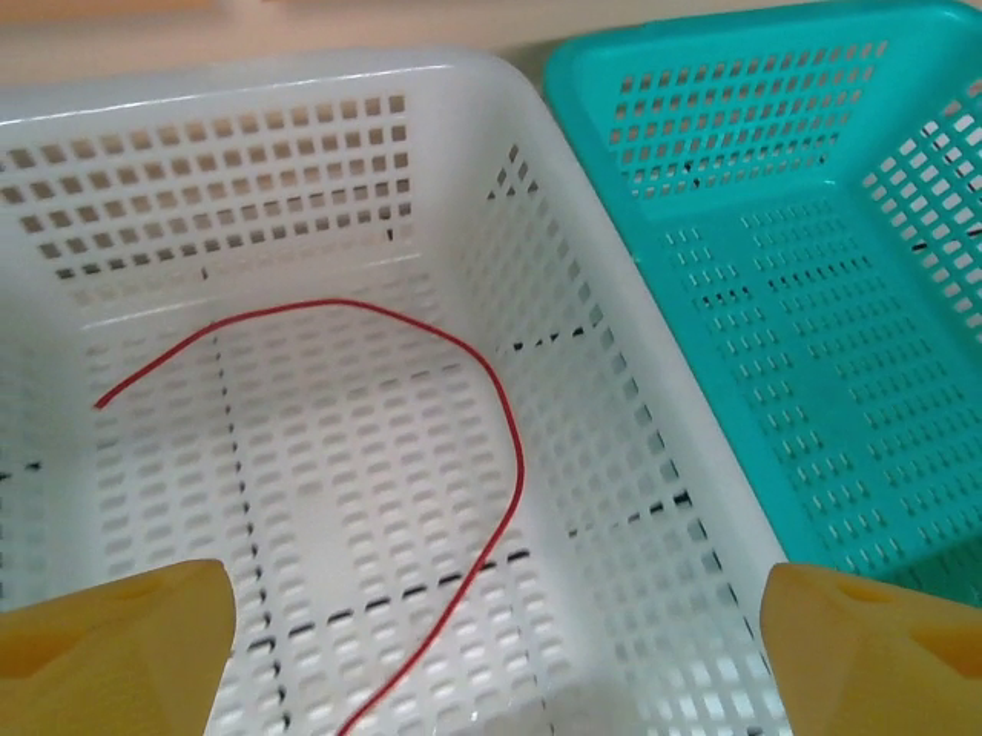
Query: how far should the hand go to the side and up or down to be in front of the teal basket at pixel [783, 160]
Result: right: 17.9 centimeters; up: 2.4 centimeters
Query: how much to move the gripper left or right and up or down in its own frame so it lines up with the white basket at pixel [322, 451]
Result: left: 7.8 centimeters; down: 8.5 centimeters
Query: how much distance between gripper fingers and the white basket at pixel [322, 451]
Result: 20.1 centimeters
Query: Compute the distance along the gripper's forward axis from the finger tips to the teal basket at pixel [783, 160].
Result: 32.3 centimeters
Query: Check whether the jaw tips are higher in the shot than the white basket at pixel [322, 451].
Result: no
